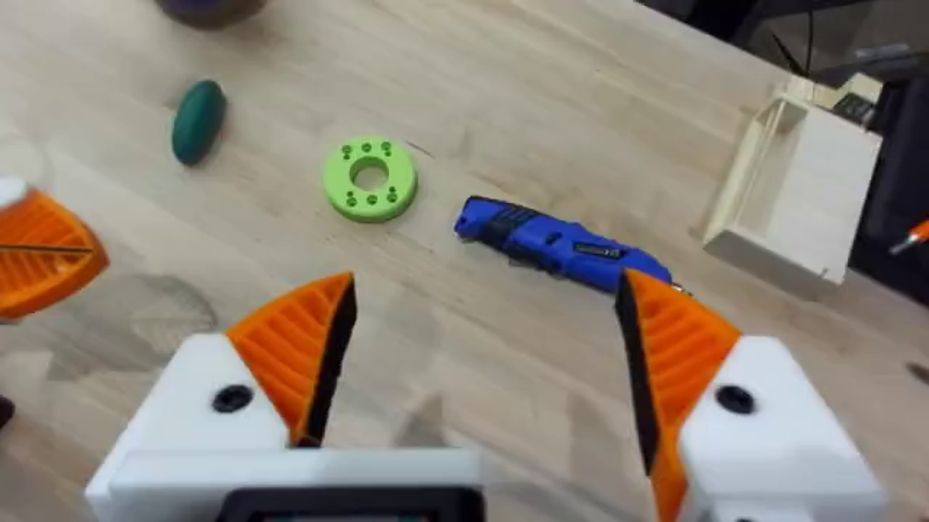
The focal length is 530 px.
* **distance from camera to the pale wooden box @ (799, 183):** 51.4 centimetres.
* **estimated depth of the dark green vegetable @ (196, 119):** 51.1 centimetres.
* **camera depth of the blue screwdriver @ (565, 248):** 47.9 centimetres.
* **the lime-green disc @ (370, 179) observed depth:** 53.0 centimetres.
